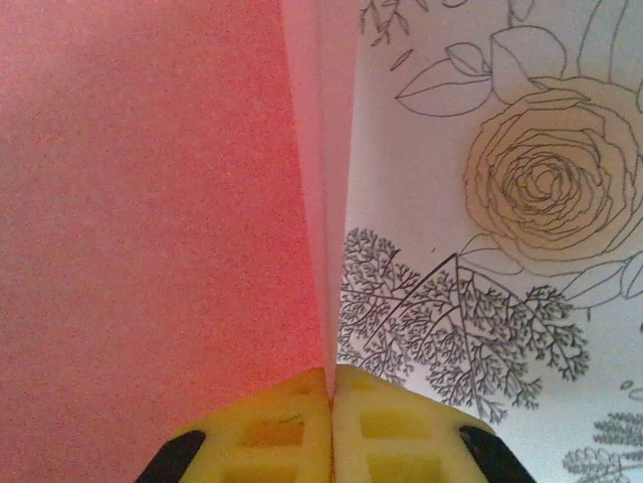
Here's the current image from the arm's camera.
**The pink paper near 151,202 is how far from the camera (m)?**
Looks like 0.114 meters.

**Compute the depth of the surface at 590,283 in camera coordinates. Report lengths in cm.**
It's about 8.5 centimeters away.

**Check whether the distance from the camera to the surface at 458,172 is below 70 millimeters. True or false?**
False

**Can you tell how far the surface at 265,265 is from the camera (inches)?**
Around 4.4 inches.

